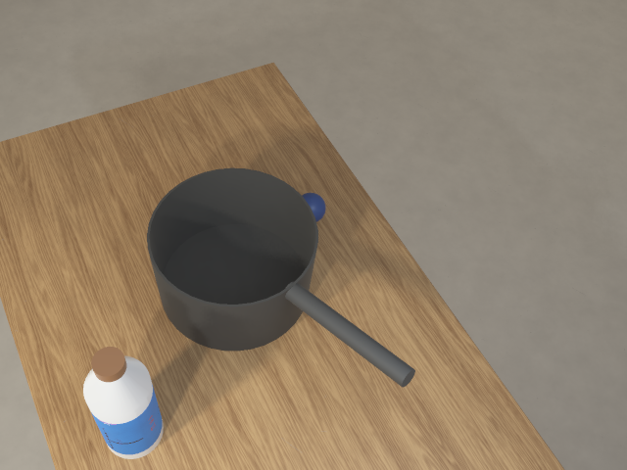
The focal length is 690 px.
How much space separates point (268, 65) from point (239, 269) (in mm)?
411

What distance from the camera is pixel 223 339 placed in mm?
823

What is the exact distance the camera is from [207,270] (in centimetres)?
91.0

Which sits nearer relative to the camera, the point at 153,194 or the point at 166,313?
the point at 166,313

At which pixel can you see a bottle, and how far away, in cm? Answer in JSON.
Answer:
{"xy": [123, 403], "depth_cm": 65.9}

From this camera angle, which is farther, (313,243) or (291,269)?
(291,269)

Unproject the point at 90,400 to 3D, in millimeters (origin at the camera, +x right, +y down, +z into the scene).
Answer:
(-214, 159, 663)

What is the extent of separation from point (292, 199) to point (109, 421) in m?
0.346

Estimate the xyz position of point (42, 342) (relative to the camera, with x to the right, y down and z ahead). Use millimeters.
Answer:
(-328, 130, 838)

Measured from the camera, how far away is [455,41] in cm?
232.1

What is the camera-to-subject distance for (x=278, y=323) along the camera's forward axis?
83.0cm

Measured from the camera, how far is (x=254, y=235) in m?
0.949

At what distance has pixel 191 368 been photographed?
83.3cm

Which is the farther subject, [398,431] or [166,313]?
[166,313]

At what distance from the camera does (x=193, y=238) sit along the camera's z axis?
0.938 m

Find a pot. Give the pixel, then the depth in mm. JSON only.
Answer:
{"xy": [245, 261], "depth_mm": 923}

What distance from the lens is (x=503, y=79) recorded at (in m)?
2.227

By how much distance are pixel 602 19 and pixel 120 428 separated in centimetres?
235.2

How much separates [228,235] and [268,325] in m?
0.177
